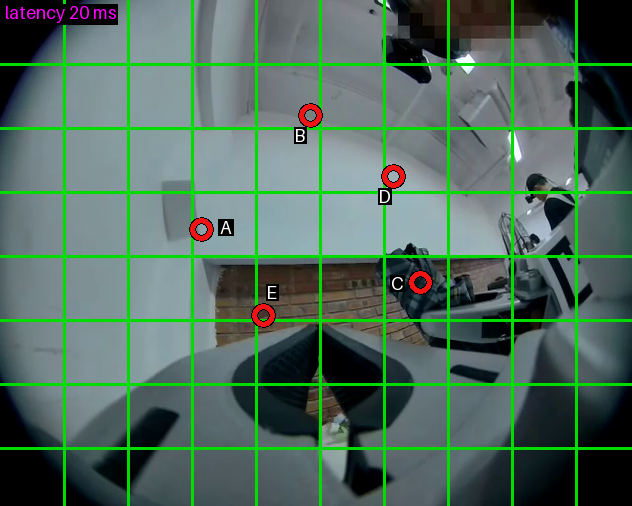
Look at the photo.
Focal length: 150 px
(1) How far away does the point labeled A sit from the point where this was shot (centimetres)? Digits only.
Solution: 53.0
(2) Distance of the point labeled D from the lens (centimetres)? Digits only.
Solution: 129.7
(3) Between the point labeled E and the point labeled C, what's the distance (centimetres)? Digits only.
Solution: 67.8
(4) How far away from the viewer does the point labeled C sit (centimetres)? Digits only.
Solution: 13.8
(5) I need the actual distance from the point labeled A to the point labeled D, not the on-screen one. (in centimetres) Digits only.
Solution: 161.6
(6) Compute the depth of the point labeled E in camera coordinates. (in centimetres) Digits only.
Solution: 64.9
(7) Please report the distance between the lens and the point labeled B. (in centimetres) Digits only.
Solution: 136.5
